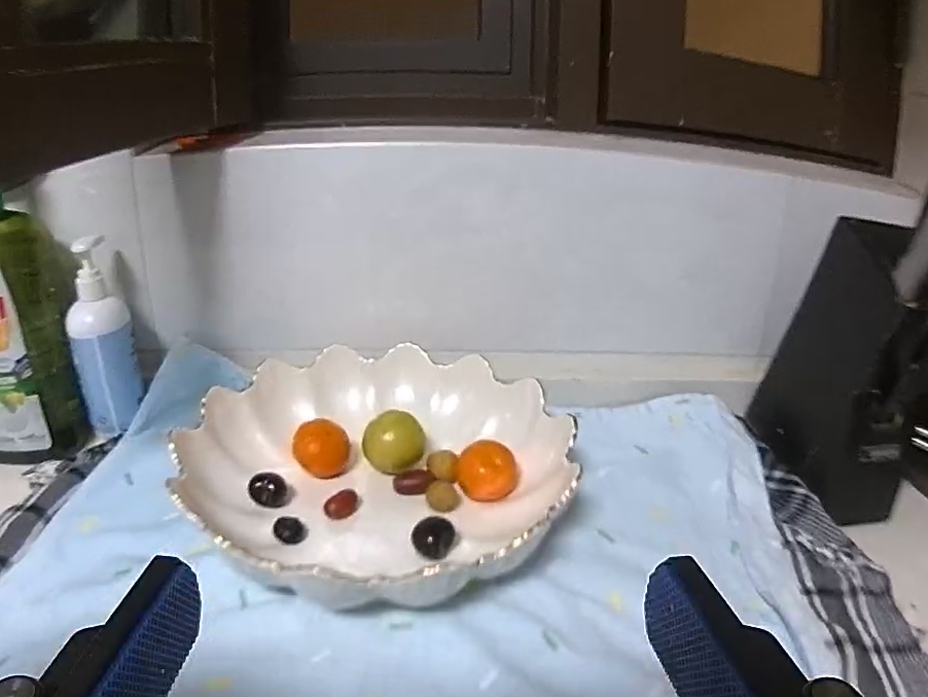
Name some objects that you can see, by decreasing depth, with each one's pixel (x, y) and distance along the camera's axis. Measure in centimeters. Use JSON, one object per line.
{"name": "white pump bottle", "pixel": [99, 329], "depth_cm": 49.0}
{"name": "green fruit", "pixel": [393, 442], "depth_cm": 47.7}
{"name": "orange fruit", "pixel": [321, 447], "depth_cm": 47.5}
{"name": "green fruit", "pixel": [442, 496], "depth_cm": 44.9}
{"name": "orange fruit", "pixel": [487, 469], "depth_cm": 44.8}
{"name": "white scalloped bowl", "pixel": [343, 542], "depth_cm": 42.2}

